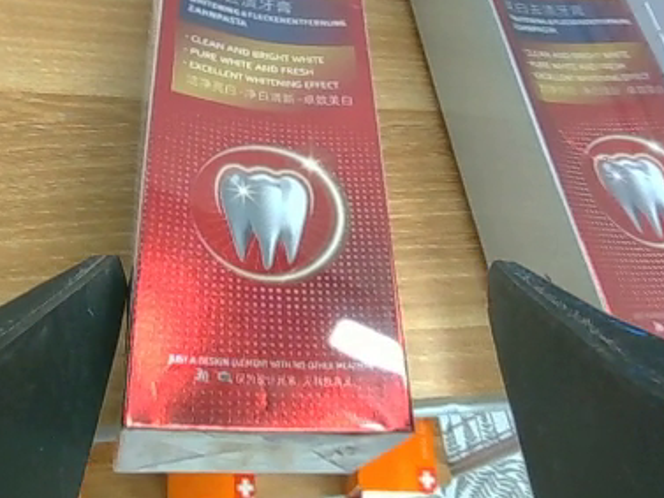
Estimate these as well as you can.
Of the spot at (254, 287) and the spot at (127, 197), which has the smaller depth?
the spot at (254, 287)

Which one's further back, the spot at (363, 380) or the spot at (157, 2)?
the spot at (157, 2)

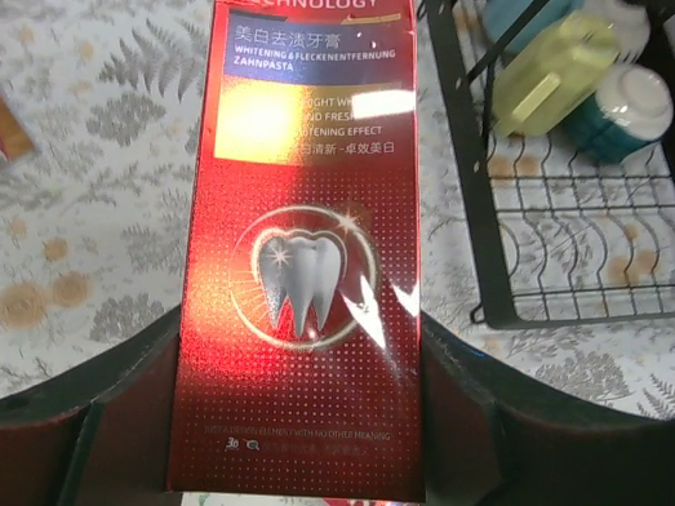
Of the spot at (23, 158) and the spot at (462, 302), which has the smaller depth?
the spot at (23, 158)

Which one's further back, the spot at (506, 381) or the spot at (580, 214)?
the spot at (580, 214)

